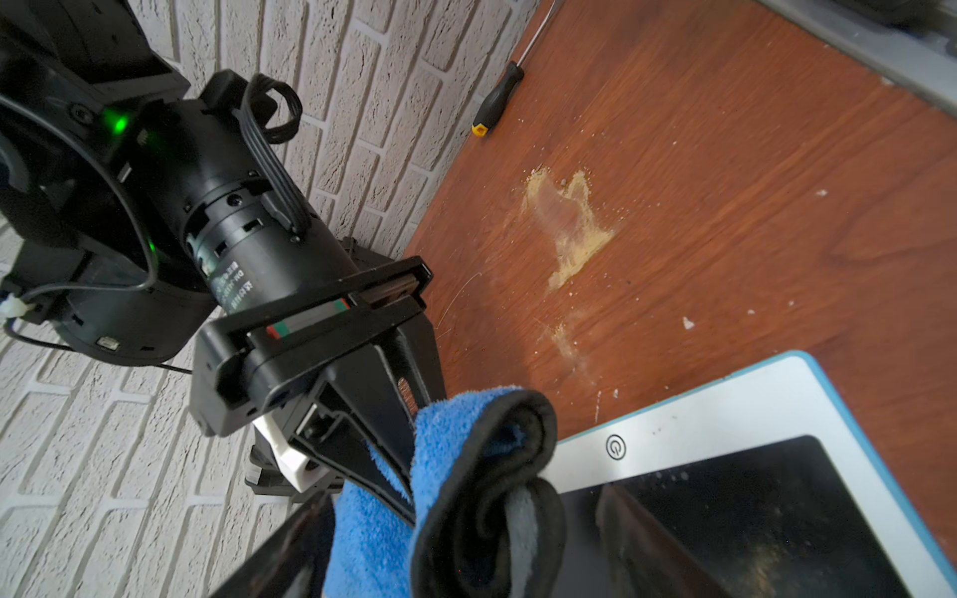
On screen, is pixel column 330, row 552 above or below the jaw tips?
Below.

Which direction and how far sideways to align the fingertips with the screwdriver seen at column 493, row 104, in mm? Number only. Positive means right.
27

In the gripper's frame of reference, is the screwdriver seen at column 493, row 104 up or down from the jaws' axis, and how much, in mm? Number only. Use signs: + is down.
-110

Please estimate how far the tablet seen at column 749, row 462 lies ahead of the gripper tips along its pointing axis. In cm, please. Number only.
3.6

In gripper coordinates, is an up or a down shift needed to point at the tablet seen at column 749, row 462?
down

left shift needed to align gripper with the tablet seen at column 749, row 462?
No.

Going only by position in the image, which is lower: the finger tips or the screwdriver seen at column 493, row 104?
The finger tips.

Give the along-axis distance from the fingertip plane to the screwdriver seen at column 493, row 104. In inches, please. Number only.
15.5

